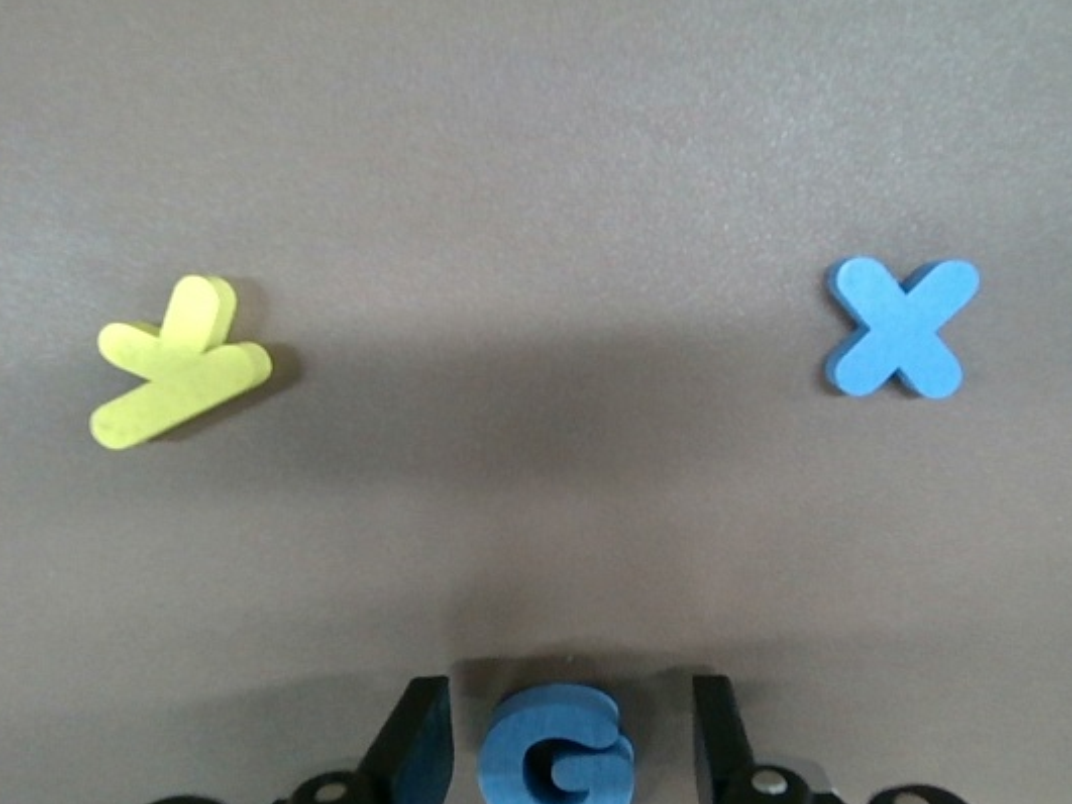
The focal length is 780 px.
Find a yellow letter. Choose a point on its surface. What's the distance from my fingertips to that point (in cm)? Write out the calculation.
Where the fingertips would meet: at (568, 716), depth ≈ 16.4 cm
Yellow letter: at (178, 362), depth ≈ 14.0 cm
Forward = object depth - fingertip depth = 14.0 - 16.4 = -2.4 cm
Right of the fingertips ≈ -6.9 cm
Down from the fingertips ≈ -7.2 cm
Total distance = sqrt(forward^2 + right^2 + down^2) = sqrt((-2.4)^2 + (-6.9)^2 + (-7.2)^2) = 10.3 cm
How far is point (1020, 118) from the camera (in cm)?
13.5
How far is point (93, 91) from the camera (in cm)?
13.9
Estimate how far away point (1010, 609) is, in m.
0.153
